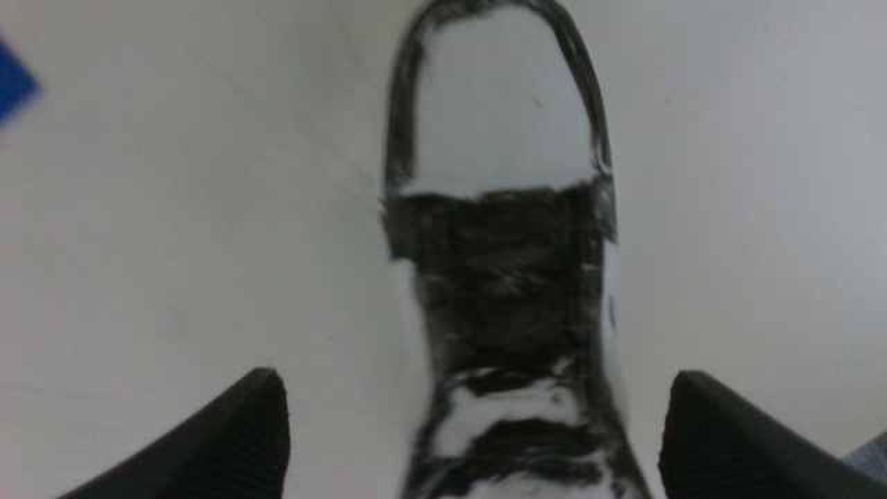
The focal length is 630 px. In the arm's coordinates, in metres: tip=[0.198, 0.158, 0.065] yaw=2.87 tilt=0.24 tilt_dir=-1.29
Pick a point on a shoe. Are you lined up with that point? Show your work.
Shoe: at (521, 434)
Going straight down, the gripper lands at: (479, 411)
Gap right in the image ~ 0.008 m
Gap up in the image ~ -0.004 m
Image right, in the arm's axes = (cos(yaw), sin(yaw)) = (cos(2.87), sin(2.87)) = (-0.963, 0.268)
Image up, in the arm's axes = (-sin(yaw), cos(yaw)) = (-0.268, -0.963)
Move = gap right * image right + gap up * image up = 0.008 * (-0.963, 0.268) + (-0.004) * (-0.268, -0.963) = (-0.007, 0.006) m
New position = tip + move = (0.198, 0.158) + (-0.007, 0.006) = (0.191, 0.164) m
Length of the move = sqrt((-0.007)**2 + 0.006**2) = 0.009 m
Lined up (within 0.02 m)? 0.009 < 0.02, so yes
